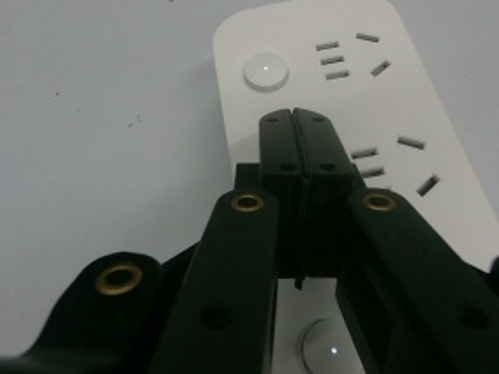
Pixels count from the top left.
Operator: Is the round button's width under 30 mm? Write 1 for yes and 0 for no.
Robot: 1
